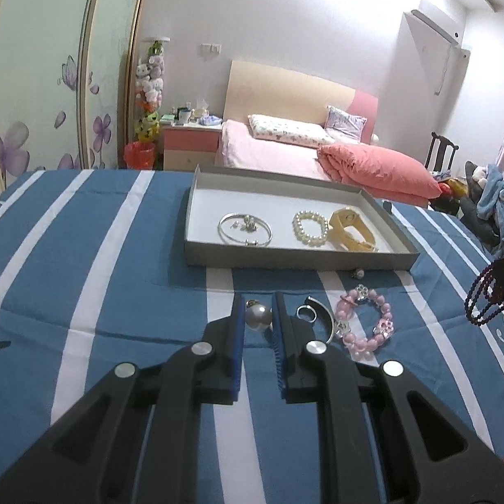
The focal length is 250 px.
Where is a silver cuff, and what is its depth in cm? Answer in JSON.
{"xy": [323, 316], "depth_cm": 24.6}
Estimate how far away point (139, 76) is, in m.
1.514
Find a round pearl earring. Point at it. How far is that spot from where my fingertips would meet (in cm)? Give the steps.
Where the fingertips would meet: pixel (258, 304), depth ≈ 13.1 cm
Round pearl earring: pixel (258, 318), depth ≈ 11.5 cm
Ahead = object depth - fingertip depth = 11.5 - 13.1 = -1.6 cm
Right of the fingertips ≈ 0.0 cm
Down from the fingertips ≈ 0.3 cm
Straight-line distance = √(ahead² + right² + down²) = √((-1.6)² + 0.0² + 0.3²) = 1.6 cm
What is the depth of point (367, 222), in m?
0.432
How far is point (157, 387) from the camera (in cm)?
6.4
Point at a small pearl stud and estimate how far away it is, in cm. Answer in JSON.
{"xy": [359, 274], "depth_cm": 30.2}
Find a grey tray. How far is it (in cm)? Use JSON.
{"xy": [296, 259], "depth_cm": 28.1}
